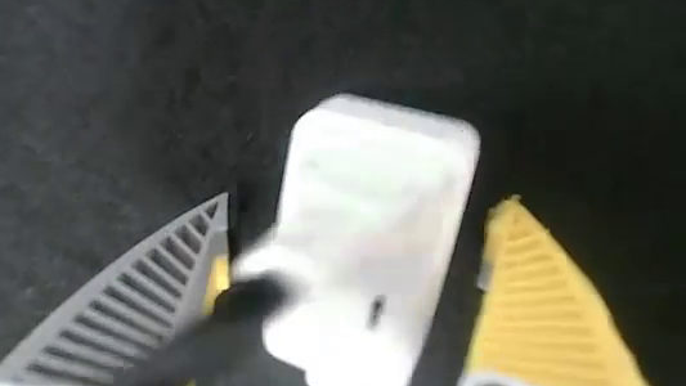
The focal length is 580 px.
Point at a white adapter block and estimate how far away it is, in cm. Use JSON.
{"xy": [379, 174], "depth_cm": 10.4}
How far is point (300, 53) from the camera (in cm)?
11.5
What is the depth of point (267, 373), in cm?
13.3
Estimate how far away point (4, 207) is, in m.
0.131
